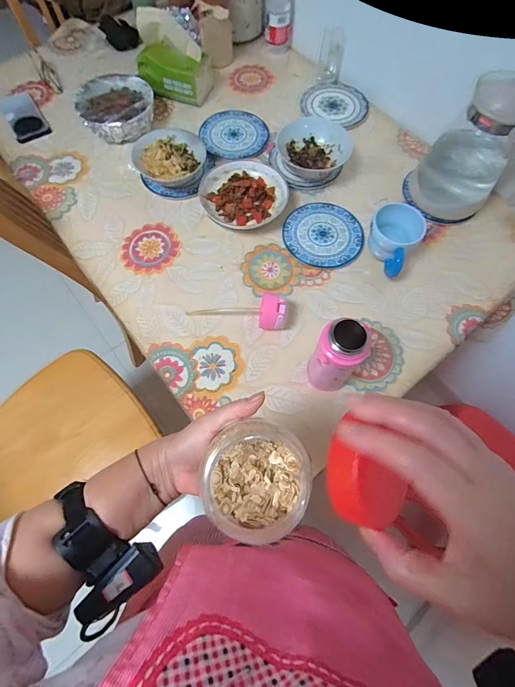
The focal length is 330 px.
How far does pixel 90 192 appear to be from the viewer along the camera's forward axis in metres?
0.74

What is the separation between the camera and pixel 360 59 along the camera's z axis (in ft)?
2.74

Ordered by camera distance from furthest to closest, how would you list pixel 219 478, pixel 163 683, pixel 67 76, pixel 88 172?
pixel 67 76, pixel 88 172, pixel 219 478, pixel 163 683

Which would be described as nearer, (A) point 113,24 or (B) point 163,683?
(B) point 163,683

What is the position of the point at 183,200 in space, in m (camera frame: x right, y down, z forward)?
(-0.163, -0.313, 0.732)

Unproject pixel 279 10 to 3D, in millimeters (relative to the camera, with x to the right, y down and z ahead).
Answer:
(59, -874, 878)

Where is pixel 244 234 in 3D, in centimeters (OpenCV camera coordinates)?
(-2.8, -22.7, 69.4)

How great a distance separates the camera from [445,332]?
2.039ft

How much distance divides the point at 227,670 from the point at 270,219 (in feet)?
2.21

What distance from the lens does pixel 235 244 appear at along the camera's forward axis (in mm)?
687

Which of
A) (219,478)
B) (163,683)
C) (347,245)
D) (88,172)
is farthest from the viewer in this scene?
(88,172)

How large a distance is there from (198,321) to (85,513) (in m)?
0.38

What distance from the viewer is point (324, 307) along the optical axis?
0.64 m

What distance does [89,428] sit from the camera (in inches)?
34.86

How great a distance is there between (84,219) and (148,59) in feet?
1.43

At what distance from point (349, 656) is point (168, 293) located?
571mm

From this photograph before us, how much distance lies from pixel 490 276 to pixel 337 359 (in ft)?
1.49

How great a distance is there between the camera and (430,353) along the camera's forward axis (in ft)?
1.98

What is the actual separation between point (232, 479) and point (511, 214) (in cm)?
84.0

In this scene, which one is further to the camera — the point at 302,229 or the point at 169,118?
the point at 169,118

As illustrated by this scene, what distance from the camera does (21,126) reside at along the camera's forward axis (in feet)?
2.67

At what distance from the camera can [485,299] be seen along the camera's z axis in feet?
2.14
